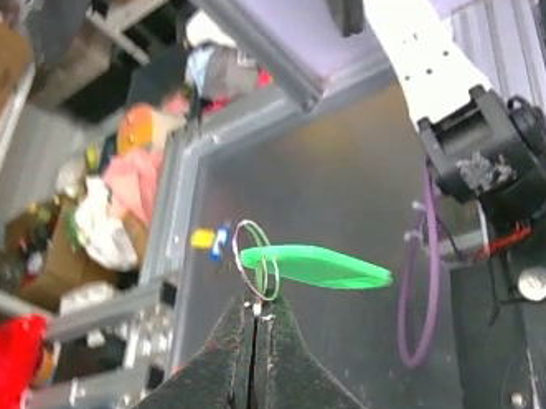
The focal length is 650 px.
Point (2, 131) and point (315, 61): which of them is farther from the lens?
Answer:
point (2, 131)
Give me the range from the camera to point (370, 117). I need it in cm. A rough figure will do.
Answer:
79
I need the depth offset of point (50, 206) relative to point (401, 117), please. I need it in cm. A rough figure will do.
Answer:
147
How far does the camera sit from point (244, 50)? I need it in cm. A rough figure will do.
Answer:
81
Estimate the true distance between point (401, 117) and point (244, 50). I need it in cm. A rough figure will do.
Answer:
21
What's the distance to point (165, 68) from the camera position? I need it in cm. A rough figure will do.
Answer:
265
